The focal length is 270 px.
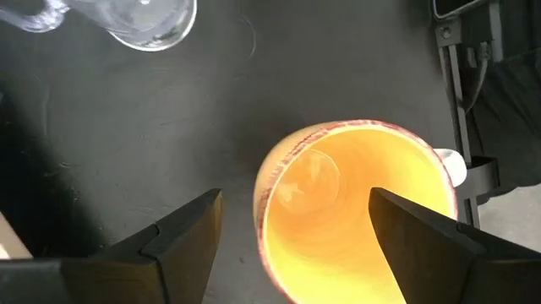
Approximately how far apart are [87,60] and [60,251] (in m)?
0.139

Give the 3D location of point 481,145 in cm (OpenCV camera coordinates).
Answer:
(42.0, -1.8, 54.5)

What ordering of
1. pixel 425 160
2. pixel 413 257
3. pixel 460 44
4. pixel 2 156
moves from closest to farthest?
pixel 413 257 → pixel 425 160 → pixel 2 156 → pixel 460 44

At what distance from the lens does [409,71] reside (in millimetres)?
223

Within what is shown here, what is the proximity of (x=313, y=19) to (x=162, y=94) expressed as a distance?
0.126 meters

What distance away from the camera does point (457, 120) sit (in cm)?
23.6

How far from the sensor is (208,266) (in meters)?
0.089

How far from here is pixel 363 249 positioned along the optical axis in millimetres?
153

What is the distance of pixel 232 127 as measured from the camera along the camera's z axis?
8.12 inches

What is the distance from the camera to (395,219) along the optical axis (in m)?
0.087

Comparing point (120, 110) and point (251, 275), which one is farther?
point (251, 275)

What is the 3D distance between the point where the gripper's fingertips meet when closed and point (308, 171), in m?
0.101

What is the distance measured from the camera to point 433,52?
0.225m

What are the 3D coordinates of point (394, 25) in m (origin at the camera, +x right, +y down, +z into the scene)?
(0.098, -0.103, 0.218)

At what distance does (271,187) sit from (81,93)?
0.543 feet

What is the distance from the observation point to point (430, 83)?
227 mm

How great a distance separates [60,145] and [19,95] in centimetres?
4.1

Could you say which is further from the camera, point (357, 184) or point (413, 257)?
point (357, 184)

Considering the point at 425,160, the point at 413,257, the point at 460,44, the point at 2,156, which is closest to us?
the point at 413,257

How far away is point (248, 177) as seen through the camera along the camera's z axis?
212 mm

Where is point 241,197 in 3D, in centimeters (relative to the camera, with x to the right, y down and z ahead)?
(-2.4, 3.3, 21.3)

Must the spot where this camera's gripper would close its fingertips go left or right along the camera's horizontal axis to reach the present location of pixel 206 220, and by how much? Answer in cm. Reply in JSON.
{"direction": "left", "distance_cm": 3.1}

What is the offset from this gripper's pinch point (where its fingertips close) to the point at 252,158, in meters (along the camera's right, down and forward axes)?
(-0.026, -0.016, 0.101)

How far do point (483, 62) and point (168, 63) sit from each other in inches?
9.24

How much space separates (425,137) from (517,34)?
0.435 meters

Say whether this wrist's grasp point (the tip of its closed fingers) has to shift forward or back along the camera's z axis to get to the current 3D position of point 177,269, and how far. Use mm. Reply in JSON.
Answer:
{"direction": "back", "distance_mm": 43}

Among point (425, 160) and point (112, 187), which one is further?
point (112, 187)
